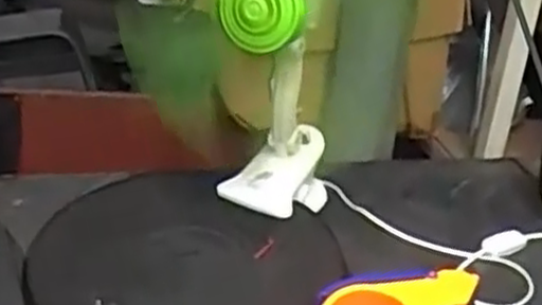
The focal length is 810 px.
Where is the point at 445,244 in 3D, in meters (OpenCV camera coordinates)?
(0.182, 0.096, 0.836)

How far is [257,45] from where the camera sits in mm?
747

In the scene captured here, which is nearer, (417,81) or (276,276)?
(276,276)

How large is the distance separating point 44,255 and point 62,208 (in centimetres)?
6.8

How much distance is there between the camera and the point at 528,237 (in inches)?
34.79

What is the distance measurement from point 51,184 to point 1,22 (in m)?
0.777

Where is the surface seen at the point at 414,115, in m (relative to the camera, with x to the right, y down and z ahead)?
(0.272, -0.069, 1.531)

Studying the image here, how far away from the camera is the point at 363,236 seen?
860mm

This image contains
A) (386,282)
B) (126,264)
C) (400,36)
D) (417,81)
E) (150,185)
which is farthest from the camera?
(417,81)

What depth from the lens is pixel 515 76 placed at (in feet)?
4.646

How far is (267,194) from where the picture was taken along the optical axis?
84.5cm

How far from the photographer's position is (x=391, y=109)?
4.521ft

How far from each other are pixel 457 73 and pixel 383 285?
4.475ft

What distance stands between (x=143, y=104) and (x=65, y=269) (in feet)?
2.895

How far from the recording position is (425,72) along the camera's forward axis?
4.849 feet

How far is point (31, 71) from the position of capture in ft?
4.962

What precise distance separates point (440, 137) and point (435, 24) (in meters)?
0.277

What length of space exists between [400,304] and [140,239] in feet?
0.867

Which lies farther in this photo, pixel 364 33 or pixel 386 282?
pixel 364 33

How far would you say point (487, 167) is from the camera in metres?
1.054

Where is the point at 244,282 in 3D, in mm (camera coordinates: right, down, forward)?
(-24, 116, 728)

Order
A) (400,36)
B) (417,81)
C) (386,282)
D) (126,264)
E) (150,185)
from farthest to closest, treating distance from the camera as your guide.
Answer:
(417,81) > (400,36) > (150,185) > (126,264) > (386,282)
